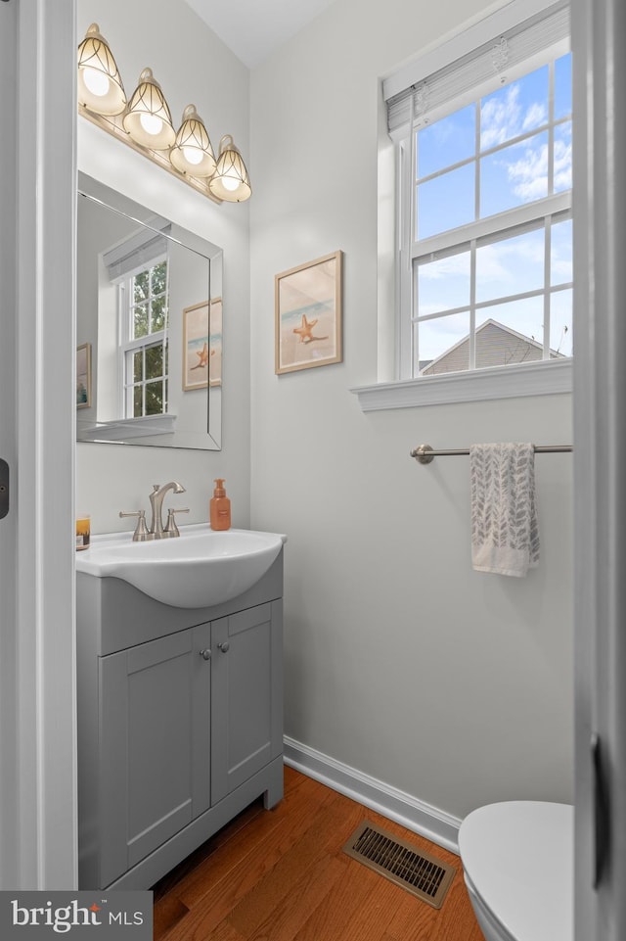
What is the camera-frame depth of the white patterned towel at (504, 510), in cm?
126.2
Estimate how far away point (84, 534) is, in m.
1.340
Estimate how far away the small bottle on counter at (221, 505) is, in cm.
176.7
